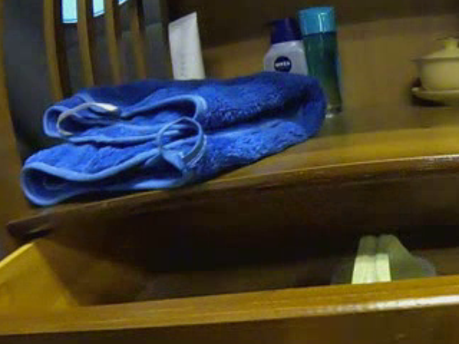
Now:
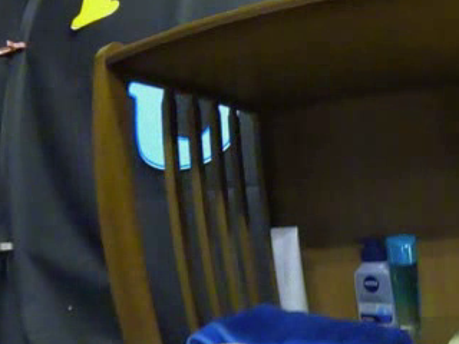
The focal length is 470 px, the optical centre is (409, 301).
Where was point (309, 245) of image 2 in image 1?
[214, 40]
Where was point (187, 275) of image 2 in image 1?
[60, 53]
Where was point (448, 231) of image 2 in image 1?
[375, 13]
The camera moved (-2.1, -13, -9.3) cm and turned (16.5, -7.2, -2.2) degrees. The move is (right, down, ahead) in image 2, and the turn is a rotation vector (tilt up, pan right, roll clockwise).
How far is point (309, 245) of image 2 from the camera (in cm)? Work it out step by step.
Same point in image 1: (214, 40)
Lens distortion: too large to triangulate
Depth by eye ≈ 67.0 cm
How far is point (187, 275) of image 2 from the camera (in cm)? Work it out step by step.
Same point in image 1: (60, 53)
Lens distortion: too large to triangulate
Depth by eye ≈ 43.0 cm
